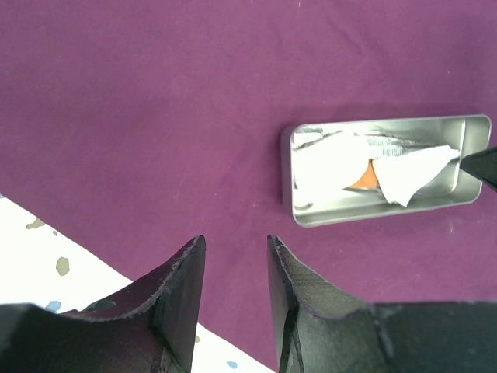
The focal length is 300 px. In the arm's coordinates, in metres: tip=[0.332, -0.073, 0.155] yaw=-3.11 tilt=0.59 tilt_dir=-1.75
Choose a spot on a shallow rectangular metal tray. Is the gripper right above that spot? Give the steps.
Shallow rectangular metal tray: at (467, 134)
Going straight down, the gripper lands at: (221, 176)
Offset right in the picture ≈ 0.246 m
Offset up in the picture ≈ 0.037 m
Picture right, in the arm's axes = (cos(yaw), sin(yaw)) = (cos(-3.11), sin(-3.11)) = (-1.000, -0.032)
Picture up, in the arm's axes = (-sin(yaw), cos(yaw)) = (0.032, -1.000)
Move = offset right · picture right + offset up · picture up = 0.246 · (-1.000, -0.032) + 0.037 · (0.032, -1.000) = (-0.245, -0.045) m
New position = tip + move = (0.332, -0.073) + (-0.245, -0.045) = (0.087, -0.118) m
Distance to move = √((-0.245)² + (-0.045)²) = 0.249 m
Lined up (within 0.02 m)? 0.249 ≥ 0.02, so no
